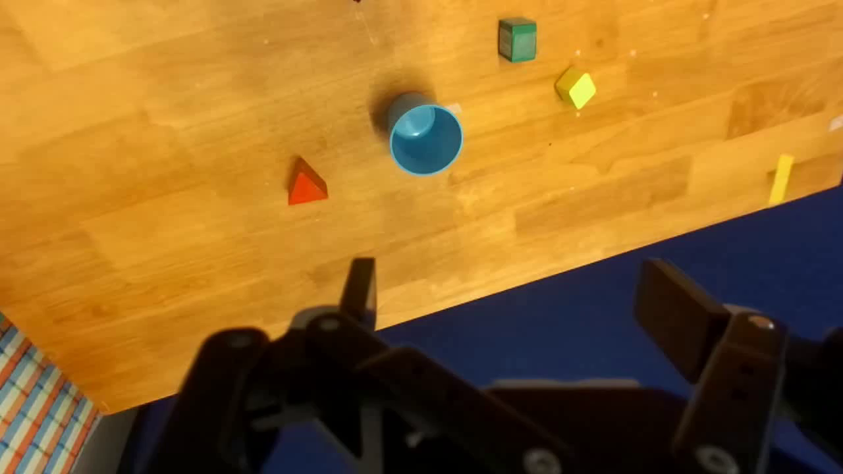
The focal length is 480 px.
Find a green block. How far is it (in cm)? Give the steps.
Location: (518, 40)
Opposite edges: (498, 40), (536, 40)
Apparent size = 536 − 498 = 38 px
Real size ≈ 4.2 cm
Depth = focal length × real size / apparent size = 480 × 4.2 / 38 = 53.1 cm
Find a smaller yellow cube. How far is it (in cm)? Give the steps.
Location: (576, 88)
Opposite edges: (562, 75), (590, 99)
Apparent size = √((590 − 562)² + (99 − 75)²) = 37 px
Real size ≈ 4.4 cm
Depth = focal length × real size / apparent size = 480 × 4.4 / 37 = 57.1 cm
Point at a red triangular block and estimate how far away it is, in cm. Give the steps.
Location: (307, 185)
Opposite edges: (307, 163), (307, 202)
Apparent size = 202 − 163 = 39 px
Real size ≈ 4.8 cm
Depth = focal length × real size / apparent size = 480 × 4.8 / 39 = 59.1 cm
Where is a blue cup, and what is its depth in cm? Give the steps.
Location: (424, 142)
Opposite edges: (425, 96), (425, 175)
Apparent size = 175 − 96 = 79 px
Real size ≈ 8.6 cm
Depth = focal length × real size / apparent size = 480 × 8.6 / 79 = 52.3 cm
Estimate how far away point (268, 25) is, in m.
0.492
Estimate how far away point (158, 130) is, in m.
0.521
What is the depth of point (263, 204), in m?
0.588
